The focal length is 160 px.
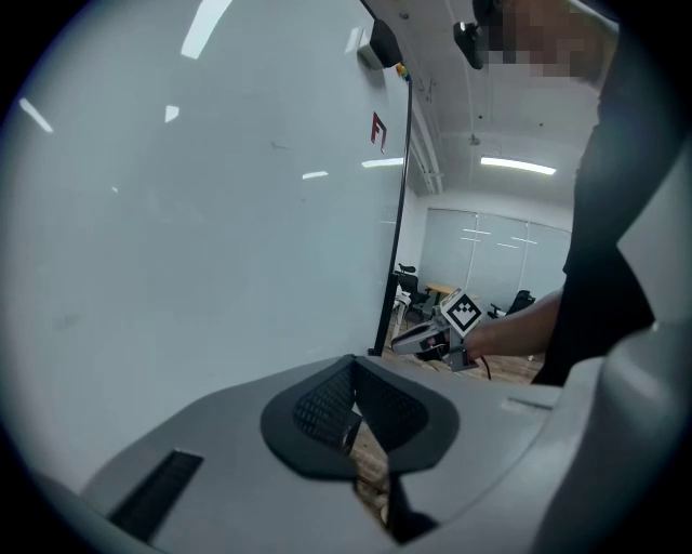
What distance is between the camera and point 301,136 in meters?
0.115

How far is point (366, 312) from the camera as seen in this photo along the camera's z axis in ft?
1.006

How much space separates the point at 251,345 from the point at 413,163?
3620 mm

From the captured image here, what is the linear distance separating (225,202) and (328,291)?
5.55 inches

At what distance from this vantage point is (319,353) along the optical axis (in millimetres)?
207

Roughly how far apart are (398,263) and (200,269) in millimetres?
3133

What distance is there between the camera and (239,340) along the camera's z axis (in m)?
0.113

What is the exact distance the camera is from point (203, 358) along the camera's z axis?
0.089 m

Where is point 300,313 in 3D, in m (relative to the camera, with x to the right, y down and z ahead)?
(-0.050, 0.039, 0.165)

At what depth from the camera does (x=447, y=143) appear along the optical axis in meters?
2.293

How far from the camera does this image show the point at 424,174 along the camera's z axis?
7.989 ft

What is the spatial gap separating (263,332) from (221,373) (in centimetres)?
5.0

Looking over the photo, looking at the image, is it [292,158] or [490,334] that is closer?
[292,158]

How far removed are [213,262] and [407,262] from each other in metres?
3.540

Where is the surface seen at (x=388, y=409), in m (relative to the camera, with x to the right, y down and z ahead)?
(0.021, 0.068, 0.069)

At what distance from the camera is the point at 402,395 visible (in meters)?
0.063

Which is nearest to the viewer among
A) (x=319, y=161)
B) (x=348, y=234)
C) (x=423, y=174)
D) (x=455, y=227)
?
(x=319, y=161)

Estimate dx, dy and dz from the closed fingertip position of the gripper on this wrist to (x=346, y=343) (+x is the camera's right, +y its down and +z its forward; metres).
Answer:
(-0.011, 0.061, 0.156)

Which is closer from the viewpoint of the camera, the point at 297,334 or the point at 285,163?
the point at 285,163

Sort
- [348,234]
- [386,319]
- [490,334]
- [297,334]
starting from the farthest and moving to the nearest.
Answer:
[386,319], [490,334], [348,234], [297,334]

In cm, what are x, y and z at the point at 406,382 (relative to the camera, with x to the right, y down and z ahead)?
(2.9, 5.3, 7.0)

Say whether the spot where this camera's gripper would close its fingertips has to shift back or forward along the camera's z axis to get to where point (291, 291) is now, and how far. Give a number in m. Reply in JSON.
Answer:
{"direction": "forward", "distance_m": 0.040}

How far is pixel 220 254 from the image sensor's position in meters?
0.092

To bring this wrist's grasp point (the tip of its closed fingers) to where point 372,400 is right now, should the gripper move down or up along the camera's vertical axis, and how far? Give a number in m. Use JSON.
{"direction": "down", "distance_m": 0.018}

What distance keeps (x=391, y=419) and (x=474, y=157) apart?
3.792 meters

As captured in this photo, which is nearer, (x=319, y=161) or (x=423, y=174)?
(x=319, y=161)

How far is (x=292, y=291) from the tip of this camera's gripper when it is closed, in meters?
0.083
